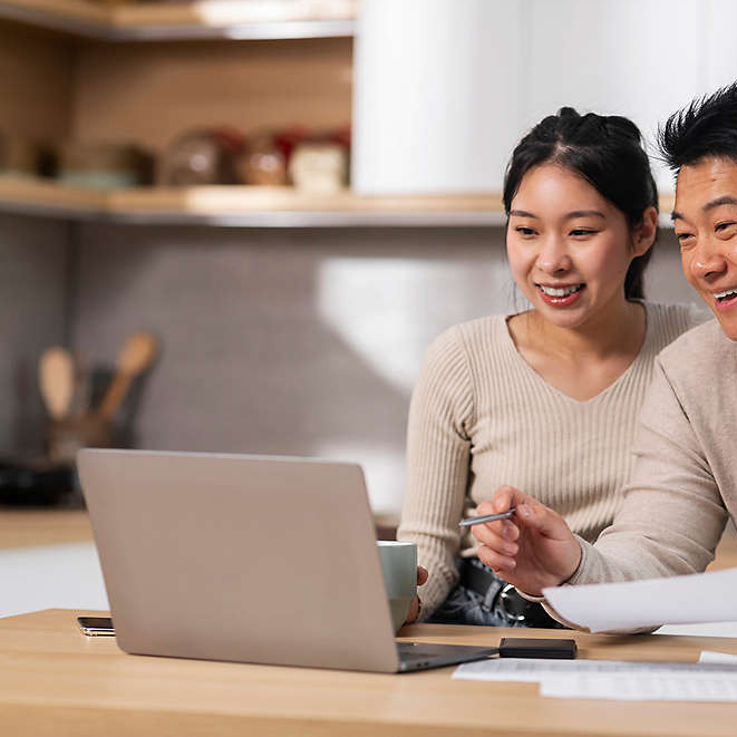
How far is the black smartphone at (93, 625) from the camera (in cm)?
294.6
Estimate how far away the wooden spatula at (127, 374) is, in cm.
677.7
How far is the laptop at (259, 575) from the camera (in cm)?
274.1
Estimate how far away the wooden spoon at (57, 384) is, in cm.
647.9
